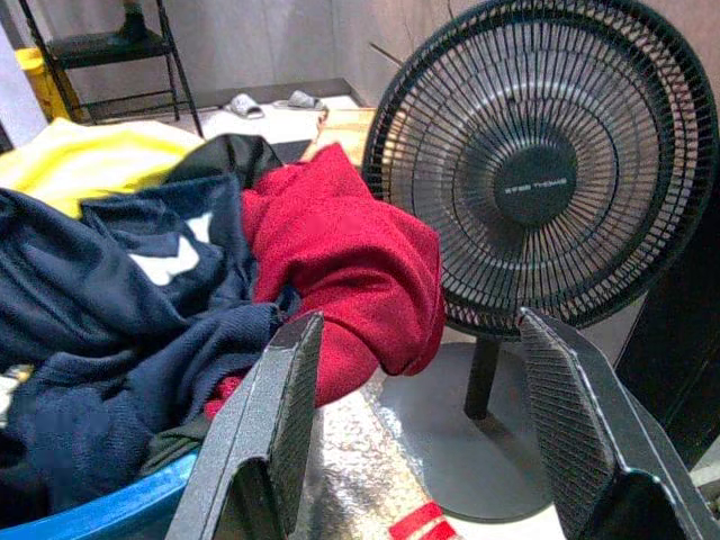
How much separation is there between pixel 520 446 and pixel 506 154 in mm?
506

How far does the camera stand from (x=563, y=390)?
0.284 ft

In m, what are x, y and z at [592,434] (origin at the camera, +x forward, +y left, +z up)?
(0.074, -0.036, -0.027)

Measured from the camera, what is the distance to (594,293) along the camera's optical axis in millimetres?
517

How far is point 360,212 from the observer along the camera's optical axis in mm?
261

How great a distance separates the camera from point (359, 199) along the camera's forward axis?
27.2 cm

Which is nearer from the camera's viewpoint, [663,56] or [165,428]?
[165,428]

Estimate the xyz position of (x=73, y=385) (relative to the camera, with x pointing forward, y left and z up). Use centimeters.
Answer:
(21.7, 13.8, -5.5)

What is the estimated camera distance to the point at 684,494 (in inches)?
2.51

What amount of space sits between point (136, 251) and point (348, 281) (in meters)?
0.135

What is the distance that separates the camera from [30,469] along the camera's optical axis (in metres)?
0.200

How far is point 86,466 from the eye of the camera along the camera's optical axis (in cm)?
19.0

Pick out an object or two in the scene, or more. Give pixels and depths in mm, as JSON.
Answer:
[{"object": "blue basket", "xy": [79, 512], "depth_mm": 175}]

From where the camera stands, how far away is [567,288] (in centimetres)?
51.4

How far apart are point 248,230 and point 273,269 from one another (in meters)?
0.054

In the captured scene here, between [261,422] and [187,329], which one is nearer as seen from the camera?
[261,422]

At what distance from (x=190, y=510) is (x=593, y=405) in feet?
0.212

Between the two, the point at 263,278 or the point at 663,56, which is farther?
the point at 663,56
